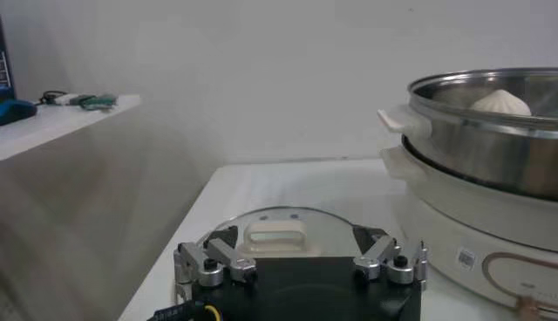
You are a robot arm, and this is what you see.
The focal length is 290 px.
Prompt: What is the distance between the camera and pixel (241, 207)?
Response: Roughly 55.6 centimetres

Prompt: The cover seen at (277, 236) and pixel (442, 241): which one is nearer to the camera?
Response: Pixel (442, 241)

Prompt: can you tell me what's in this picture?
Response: a robot gripper is in front of a round lid on a white surface, with a steamer holding a pale bun on the right and a small shelf on the left.

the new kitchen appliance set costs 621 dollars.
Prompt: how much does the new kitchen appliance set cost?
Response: it costs 621 dollars.

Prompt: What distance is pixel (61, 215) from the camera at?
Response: Roughly 86.9 centimetres

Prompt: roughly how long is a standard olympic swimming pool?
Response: an olympic swimming pool is 50 meters long.

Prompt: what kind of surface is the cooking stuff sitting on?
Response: it's sitting on a plain white tabletop against a wall.

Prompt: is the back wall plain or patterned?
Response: plain

